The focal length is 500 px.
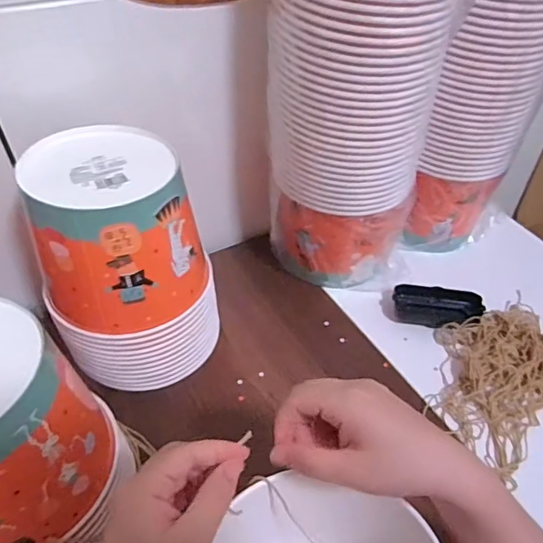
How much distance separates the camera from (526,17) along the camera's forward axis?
484 mm

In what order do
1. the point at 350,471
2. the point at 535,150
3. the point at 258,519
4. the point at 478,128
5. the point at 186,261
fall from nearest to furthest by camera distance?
1. the point at 350,471
2. the point at 258,519
3. the point at 186,261
4. the point at 478,128
5. the point at 535,150

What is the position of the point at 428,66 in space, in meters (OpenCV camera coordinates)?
(0.143, -0.181, 0.460)

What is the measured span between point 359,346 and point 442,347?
103 mm

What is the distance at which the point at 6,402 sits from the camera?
0.313 meters

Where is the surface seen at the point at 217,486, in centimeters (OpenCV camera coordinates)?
(-3.0, 12.4, 28.2)

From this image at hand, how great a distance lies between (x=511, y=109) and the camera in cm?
54.2

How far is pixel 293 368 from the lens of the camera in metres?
0.558

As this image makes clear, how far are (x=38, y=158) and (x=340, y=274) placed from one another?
344 millimetres

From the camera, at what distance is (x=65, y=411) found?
0.352 meters

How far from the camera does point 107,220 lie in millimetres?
419

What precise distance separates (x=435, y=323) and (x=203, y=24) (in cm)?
45.7

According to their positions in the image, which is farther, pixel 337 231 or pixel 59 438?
pixel 337 231

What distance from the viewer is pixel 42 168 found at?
45.5cm

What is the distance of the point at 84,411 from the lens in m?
0.378

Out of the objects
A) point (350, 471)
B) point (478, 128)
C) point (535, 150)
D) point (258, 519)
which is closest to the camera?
point (350, 471)

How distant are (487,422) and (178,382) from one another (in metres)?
0.339

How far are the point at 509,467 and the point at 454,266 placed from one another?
30.1cm

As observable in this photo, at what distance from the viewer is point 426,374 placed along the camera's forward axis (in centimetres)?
55.9

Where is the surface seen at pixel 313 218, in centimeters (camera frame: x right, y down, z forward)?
(5.0, -5.6, 57.2)

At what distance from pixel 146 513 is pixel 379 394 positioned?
0.479 ft

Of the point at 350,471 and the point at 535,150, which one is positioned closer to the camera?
the point at 350,471

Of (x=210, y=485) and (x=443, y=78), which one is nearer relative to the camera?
(x=210, y=485)
